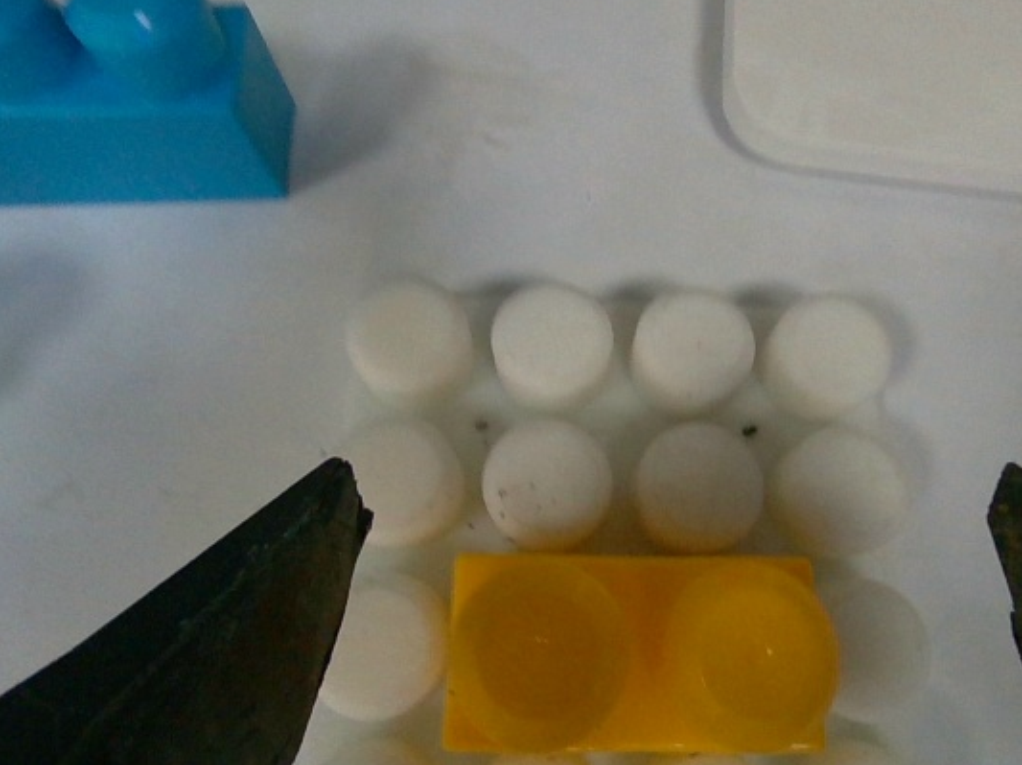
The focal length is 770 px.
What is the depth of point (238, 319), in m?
0.187
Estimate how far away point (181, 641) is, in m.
0.067
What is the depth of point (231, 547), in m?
0.080
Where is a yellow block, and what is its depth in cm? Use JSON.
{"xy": [580, 652], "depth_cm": 10.9}
